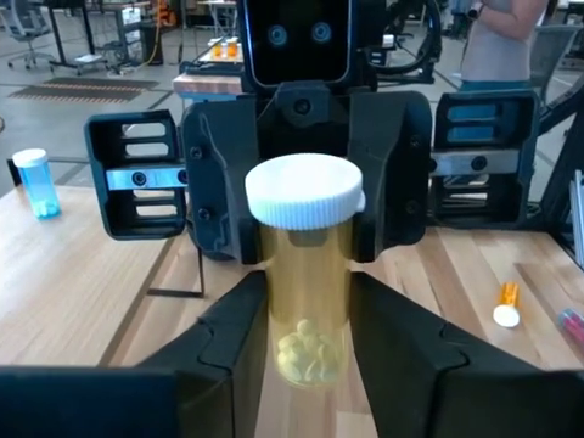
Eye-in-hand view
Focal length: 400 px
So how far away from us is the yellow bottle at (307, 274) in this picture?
9.1 cm

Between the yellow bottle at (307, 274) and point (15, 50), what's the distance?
654.8 cm

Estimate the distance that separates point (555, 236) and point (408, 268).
27.6 cm

